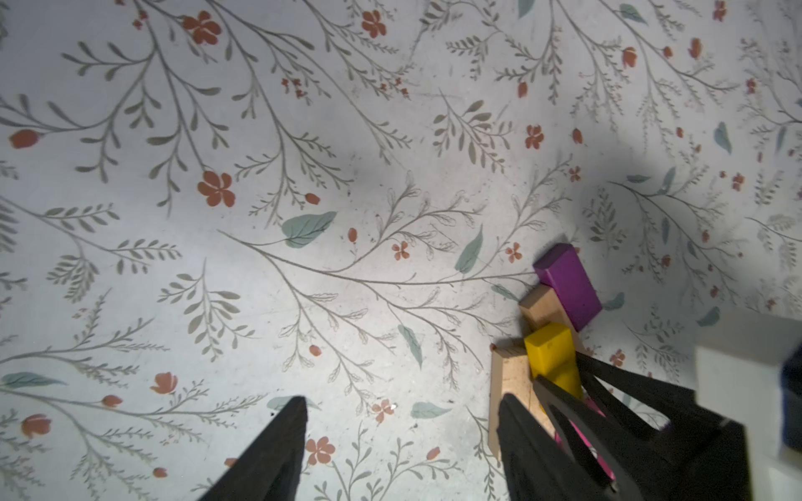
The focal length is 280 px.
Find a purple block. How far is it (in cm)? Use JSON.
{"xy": [558, 268], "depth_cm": 20.2}
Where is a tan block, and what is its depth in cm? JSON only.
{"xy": [511, 374], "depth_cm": 19.9}
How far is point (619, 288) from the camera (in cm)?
23.9
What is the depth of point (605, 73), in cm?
21.3
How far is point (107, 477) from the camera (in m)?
0.152
